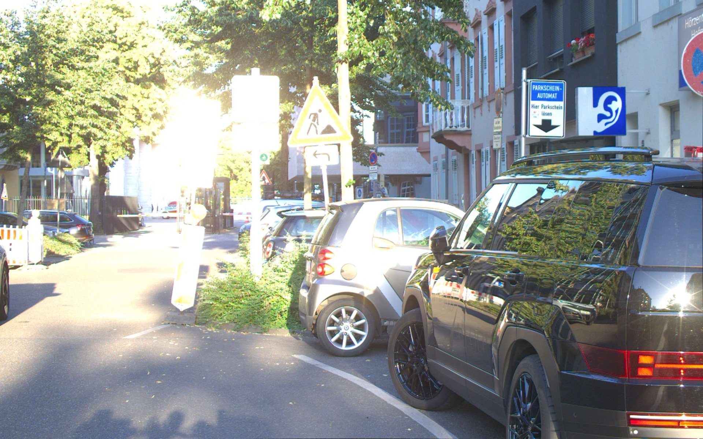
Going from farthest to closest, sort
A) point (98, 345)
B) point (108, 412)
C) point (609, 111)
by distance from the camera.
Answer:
point (609, 111), point (98, 345), point (108, 412)

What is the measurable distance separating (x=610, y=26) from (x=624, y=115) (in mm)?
3043

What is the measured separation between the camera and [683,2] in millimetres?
20138

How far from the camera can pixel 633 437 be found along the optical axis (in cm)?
527

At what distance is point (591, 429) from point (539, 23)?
25.6 meters

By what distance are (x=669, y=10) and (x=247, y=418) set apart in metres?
13.8

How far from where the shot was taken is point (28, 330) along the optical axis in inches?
590

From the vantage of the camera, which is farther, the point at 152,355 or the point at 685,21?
the point at 685,21

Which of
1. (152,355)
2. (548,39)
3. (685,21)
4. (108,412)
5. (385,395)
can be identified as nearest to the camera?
(108,412)

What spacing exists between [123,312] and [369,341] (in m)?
6.57

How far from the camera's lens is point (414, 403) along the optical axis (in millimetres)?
8981

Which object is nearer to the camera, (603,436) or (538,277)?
(603,436)

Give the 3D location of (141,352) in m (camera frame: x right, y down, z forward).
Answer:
(-2.11, 1.39, 12.72)

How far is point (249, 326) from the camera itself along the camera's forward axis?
14996mm

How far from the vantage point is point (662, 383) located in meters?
5.28

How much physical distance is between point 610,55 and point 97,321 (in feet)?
37.0

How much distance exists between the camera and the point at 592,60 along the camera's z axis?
24.3 meters

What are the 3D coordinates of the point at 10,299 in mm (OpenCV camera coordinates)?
(-4407, 1092, 16318)

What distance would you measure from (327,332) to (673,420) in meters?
7.35

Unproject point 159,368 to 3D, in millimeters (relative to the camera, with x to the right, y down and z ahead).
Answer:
(-1724, 1384, 11392)

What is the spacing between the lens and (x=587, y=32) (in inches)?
992

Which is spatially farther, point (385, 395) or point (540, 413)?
point (385, 395)

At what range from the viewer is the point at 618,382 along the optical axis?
17.4 feet
